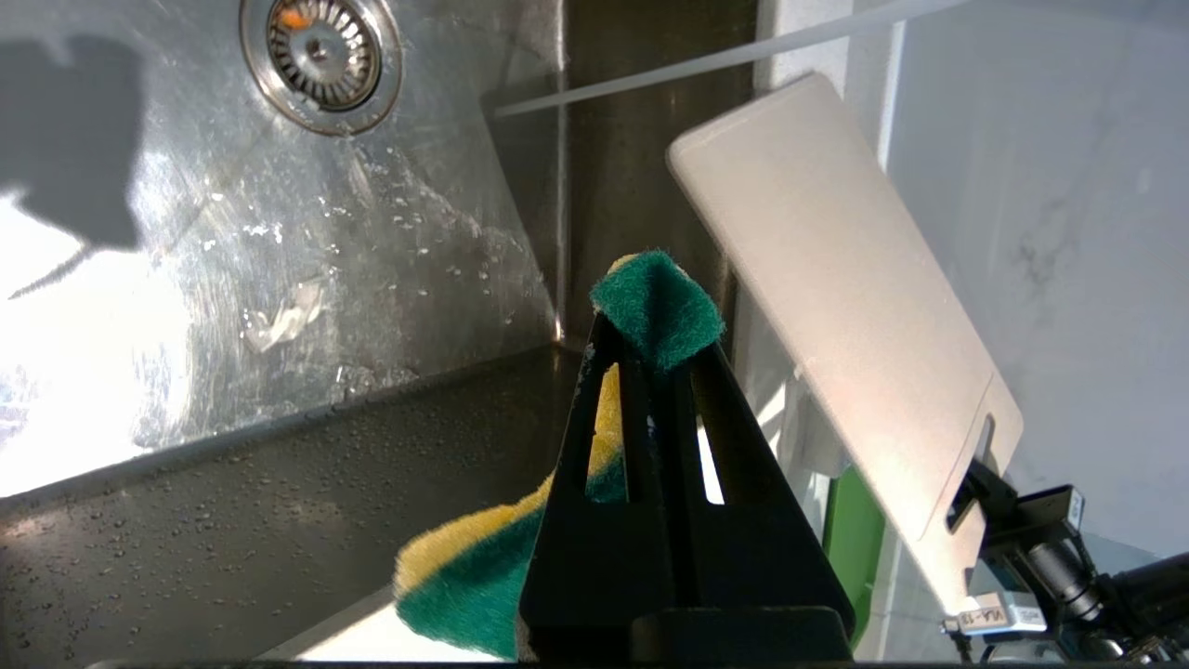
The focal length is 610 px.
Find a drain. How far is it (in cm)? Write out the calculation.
Position in the image: (320, 43)
Edge pixels: (250, 67), (399, 67)
Size in pixels = 399 - 250 = 149 px
Actual size ≈ 11.0 cm
Distance from the camera = focal length · actual size / size in pixels = 610 · 11.0 / 149 = 45.0 cm
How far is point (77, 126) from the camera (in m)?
0.334
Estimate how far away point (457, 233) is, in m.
0.535
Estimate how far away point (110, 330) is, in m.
0.359
